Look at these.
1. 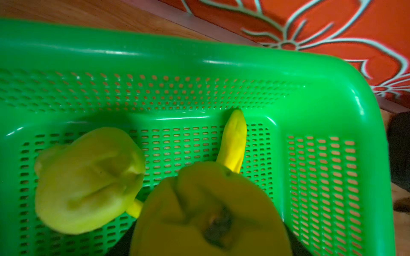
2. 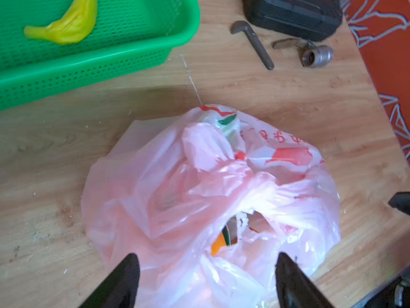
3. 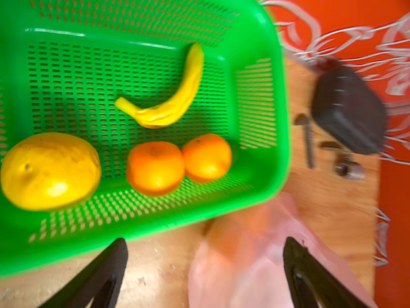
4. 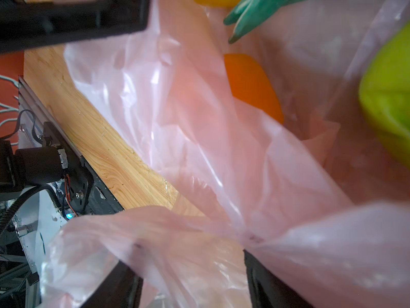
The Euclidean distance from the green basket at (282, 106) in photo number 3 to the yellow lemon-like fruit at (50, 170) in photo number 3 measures 11.4 inches.
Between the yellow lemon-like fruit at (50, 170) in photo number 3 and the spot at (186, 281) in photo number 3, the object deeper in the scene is the spot at (186, 281) in photo number 3.
